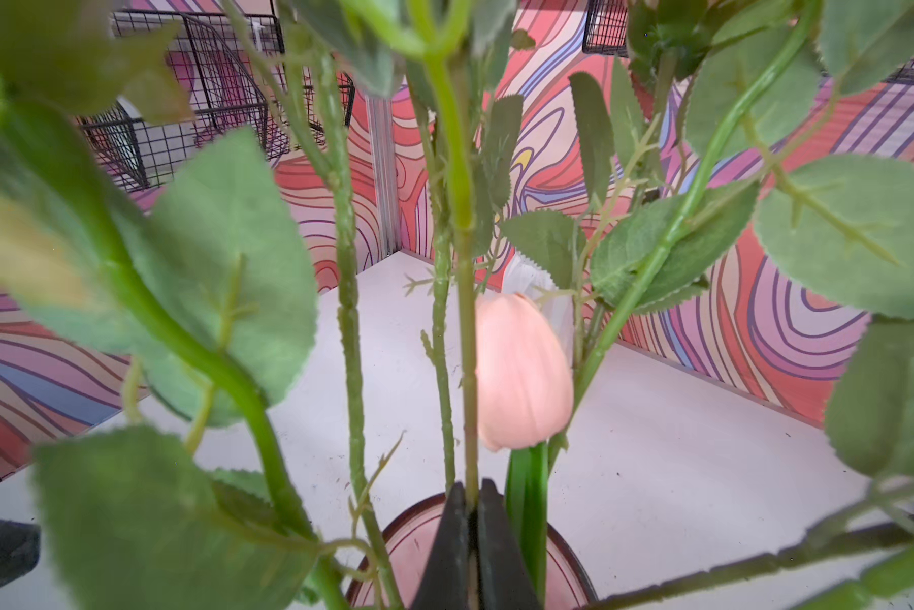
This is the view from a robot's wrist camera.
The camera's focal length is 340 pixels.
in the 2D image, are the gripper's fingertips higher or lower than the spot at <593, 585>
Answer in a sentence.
The gripper's fingertips are higher in the 2D image.

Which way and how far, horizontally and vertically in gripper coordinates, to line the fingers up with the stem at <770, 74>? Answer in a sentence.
The sideways and vertical offset from the gripper's axis to the stem at <770, 74> is 0.085 m right and 0.098 m up.

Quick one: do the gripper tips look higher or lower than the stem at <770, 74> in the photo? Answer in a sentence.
In the photo, the gripper tips appear lower than the stem at <770, 74>.

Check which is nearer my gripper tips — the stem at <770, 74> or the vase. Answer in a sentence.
In the comparison of the stem at <770, 74> and the vase, the gripper's nearest is the vase.

